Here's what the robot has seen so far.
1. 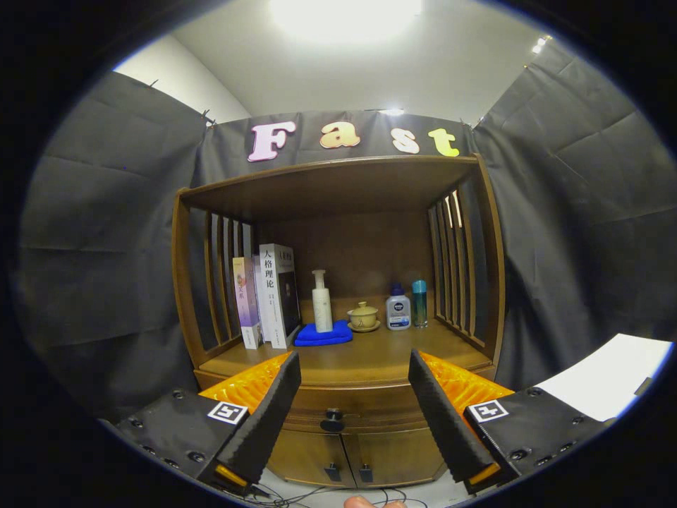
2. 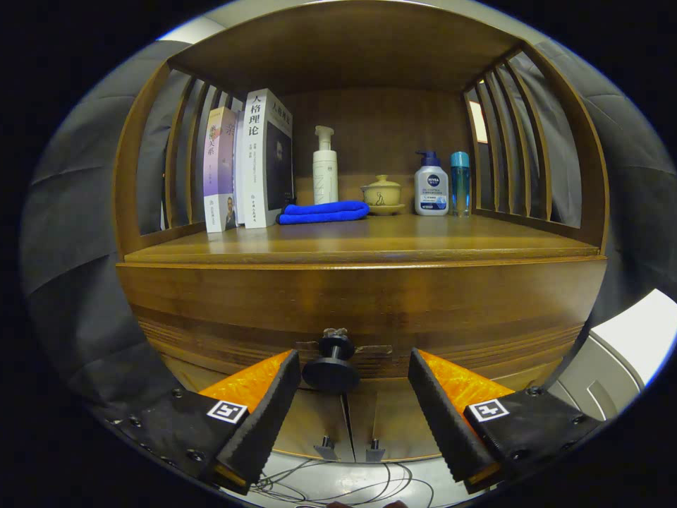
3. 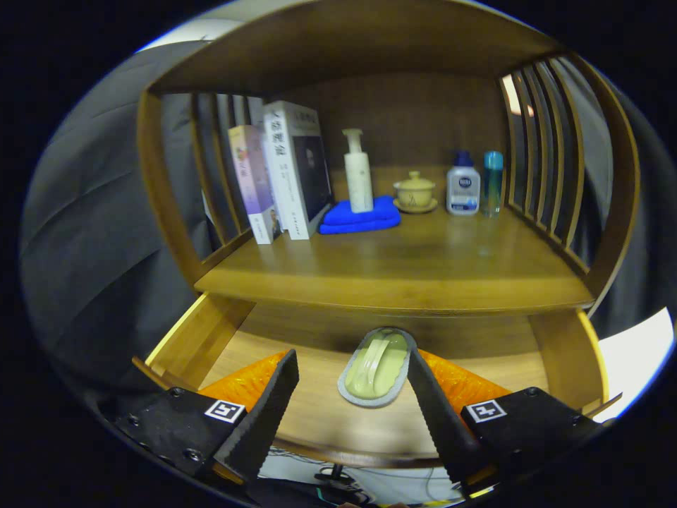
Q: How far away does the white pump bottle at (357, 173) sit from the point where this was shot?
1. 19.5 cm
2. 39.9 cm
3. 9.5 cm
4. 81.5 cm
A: 2.
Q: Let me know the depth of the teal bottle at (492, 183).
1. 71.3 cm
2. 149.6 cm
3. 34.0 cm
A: 3.
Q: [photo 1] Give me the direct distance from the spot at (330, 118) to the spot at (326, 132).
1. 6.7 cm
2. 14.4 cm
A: 2.
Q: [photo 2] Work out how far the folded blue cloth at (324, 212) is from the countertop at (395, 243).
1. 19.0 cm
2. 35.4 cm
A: 1.
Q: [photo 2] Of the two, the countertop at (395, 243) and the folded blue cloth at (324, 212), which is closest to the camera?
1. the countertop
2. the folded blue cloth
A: 1.
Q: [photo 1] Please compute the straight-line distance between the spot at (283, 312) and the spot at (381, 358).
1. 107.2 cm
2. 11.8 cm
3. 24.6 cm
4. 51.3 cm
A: 3.
